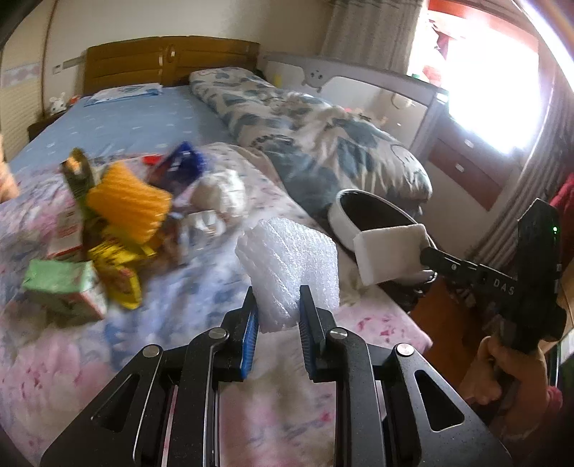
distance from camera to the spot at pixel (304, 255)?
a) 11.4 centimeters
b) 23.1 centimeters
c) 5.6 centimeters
a
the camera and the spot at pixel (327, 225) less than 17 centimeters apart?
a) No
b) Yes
a
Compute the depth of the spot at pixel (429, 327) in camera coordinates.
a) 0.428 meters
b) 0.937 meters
b
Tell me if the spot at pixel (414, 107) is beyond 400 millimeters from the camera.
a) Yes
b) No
a
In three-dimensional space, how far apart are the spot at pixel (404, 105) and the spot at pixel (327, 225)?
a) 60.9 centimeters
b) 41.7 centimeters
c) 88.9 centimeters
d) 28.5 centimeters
c
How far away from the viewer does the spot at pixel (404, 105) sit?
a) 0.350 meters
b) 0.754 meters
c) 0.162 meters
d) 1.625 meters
b
